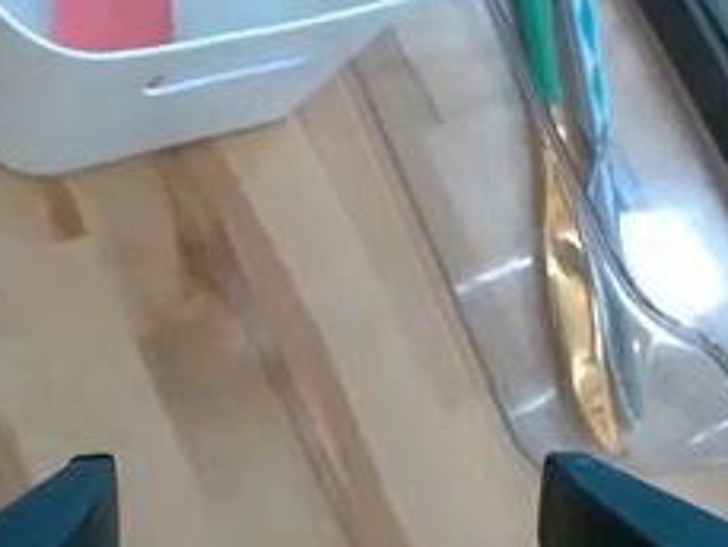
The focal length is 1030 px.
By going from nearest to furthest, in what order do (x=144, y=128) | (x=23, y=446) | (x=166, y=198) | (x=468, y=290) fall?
(x=23, y=446) < (x=144, y=128) < (x=166, y=198) < (x=468, y=290)

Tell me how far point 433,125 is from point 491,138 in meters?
0.025

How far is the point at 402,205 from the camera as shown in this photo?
1.215ft

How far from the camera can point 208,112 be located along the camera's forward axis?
0.317 meters

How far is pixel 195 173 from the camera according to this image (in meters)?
0.337

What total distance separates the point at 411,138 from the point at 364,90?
24mm

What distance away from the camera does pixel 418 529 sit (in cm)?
32.6

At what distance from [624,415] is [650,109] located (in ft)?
0.445

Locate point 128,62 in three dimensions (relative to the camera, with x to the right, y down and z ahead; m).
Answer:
(-0.058, -0.052, 0.254)

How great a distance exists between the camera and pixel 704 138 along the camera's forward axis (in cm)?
45.1

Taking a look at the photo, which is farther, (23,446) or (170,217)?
(170,217)

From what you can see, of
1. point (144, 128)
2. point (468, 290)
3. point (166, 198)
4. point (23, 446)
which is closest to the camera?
point (23, 446)

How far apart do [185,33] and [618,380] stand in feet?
0.640

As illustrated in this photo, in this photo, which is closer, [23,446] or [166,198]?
[23,446]

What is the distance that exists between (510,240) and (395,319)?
6.1cm

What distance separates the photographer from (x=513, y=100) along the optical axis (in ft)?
1.353

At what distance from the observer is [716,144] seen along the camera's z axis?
1.484 feet

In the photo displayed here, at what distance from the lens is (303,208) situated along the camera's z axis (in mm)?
351

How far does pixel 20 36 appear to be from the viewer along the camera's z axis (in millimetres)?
243

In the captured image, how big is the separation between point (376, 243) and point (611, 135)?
0.123 meters

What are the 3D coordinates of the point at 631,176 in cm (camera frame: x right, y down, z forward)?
(10.4, -3.8, 42.3)

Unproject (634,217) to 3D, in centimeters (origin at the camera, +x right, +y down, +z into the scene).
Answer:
(10.3, -2.1, 41.6)
